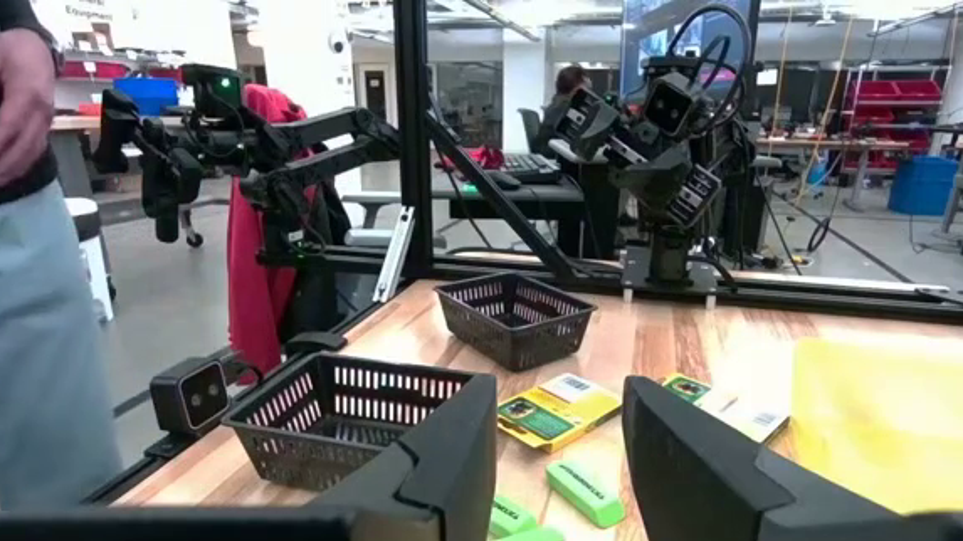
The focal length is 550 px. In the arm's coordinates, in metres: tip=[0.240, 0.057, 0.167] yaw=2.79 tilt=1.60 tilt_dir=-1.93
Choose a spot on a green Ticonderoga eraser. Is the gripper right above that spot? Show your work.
Green Ticonderoga eraser: at (597, 503)
Going straight down, the gripper lands: below the image
Gap right in the image: about 0.049 m
Gap up in the image: about 0.186 m
Image right, in the arm's axes = (cos(yaw), sin(yaw)) = (cos(2.79), sin(2.79)) = (-0.939, 0.344)
Image up, in the arm's axes = (-sin(yaw), cos(yaw)) = (-0.344, -0.939)
Move = gap right * image right + gap up * image up = 0.049 * (-0.939, 0.344) + 0.186 * (-0.344, -0.939) = (-0.110, -0.158) m
Goal = tip + move = (0.240, 0.057) + (-0.110, -0.158) = (0.130, -0.101) m
Length of the move = sqrt((-0.110)^2 + (-0.158)^2) = 0.193 m
Lined up (within 0.02 m)? 0.193 >= 0.02, so no
